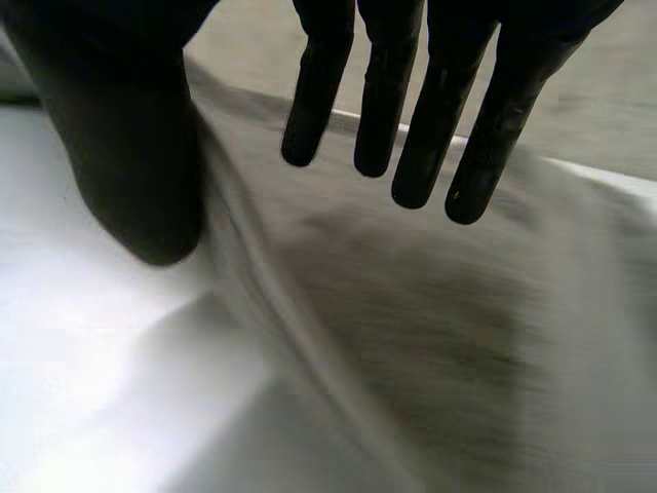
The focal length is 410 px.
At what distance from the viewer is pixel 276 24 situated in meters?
0.680

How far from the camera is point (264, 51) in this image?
0.708 metres

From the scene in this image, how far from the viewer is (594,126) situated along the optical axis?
524 millimetres

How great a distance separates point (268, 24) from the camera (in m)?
0.687

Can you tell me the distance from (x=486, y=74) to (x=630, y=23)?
16.3 cm

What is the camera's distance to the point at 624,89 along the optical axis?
1.632 ft

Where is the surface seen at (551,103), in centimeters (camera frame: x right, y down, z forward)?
(30.4, -18.8, 53.8)

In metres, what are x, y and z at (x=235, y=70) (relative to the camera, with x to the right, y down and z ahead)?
(-0.165, -0.320, 0.747)

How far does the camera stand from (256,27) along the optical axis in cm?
70.0

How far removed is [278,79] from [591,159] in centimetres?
50.5

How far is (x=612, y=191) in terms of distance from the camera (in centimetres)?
46.4

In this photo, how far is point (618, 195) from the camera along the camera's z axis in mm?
456

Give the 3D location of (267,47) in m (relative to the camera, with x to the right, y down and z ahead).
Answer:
(-0.100, -0.341, 0.703)

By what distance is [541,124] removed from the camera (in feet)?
1.809

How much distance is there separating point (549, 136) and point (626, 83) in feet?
0.325
